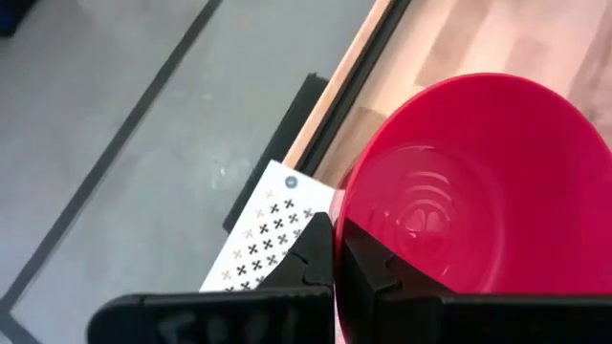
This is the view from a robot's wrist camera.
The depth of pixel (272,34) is 1.5 m.
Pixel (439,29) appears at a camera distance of 0.4 m.
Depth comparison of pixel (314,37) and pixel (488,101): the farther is pixel (314,37).
